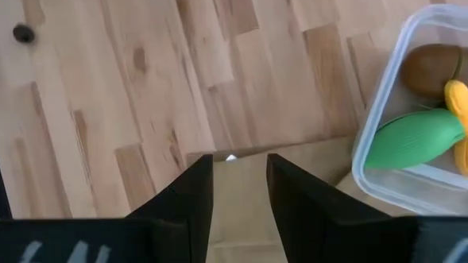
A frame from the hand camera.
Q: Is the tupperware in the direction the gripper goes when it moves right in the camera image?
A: Yes
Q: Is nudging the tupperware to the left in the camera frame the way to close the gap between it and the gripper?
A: Yes
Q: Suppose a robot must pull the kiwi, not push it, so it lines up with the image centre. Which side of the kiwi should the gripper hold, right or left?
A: Left
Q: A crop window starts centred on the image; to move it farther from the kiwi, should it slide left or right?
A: Left
